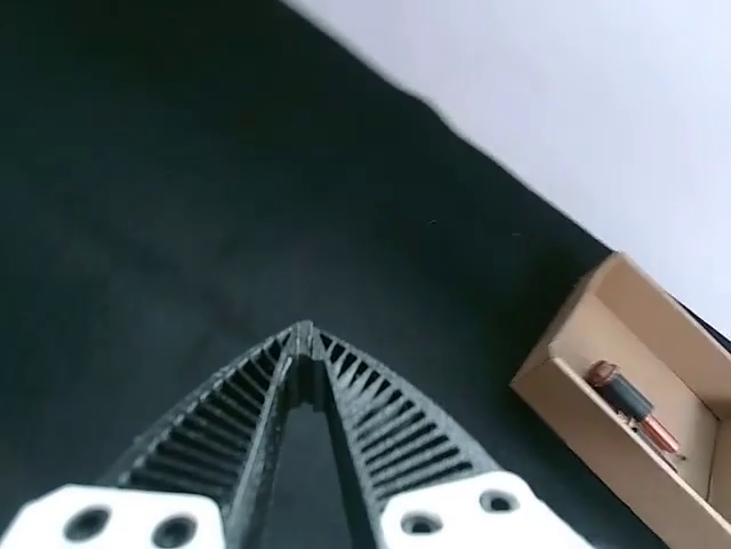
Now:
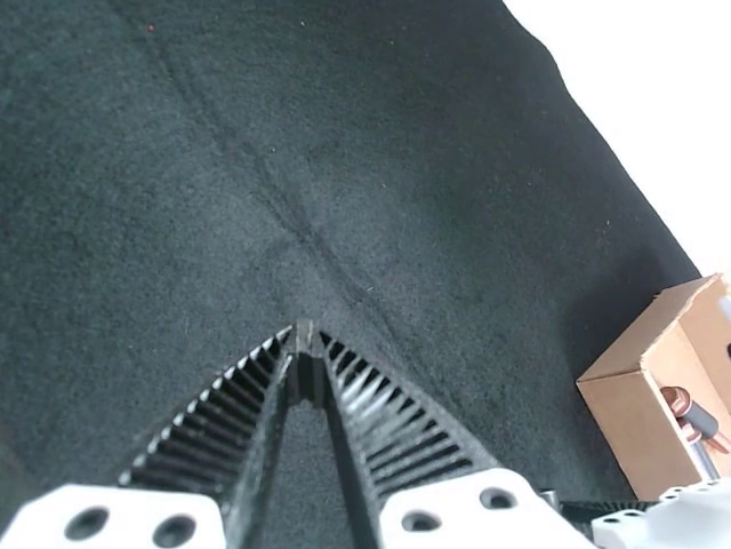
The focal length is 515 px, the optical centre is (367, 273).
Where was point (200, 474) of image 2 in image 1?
on the gripper
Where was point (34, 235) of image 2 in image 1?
out of view
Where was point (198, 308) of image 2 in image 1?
hidden
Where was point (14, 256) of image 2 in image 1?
out of view
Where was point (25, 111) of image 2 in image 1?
out of view
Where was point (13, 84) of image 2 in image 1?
out of view
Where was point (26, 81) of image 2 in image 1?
out of view
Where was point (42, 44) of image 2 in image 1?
out of view
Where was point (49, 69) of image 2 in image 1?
out of view
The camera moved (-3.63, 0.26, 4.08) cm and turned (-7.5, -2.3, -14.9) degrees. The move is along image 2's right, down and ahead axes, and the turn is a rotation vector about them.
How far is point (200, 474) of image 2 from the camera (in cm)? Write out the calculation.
Same point in image 1: it moves with the camera, so can't triangulate
Depth by eye ~ 8.4 cm
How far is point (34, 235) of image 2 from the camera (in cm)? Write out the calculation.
Same point in image 1: out of view, so can't triangulate
Depth by eye ~ 23.4 cm
